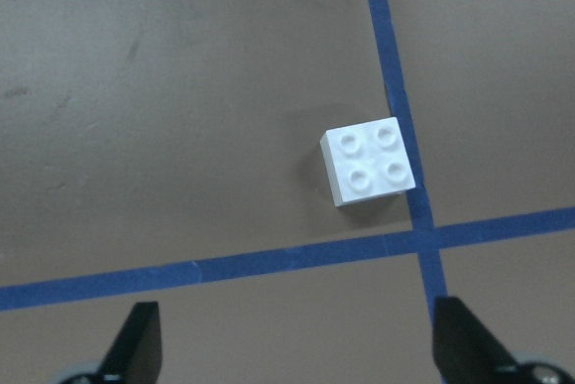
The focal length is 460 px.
Lateral shift needed to align the end effector with the white block?
Something like 3.3 cm right.
would 2 cm of forward travel leave the gripper short of the white block
True or false?
True
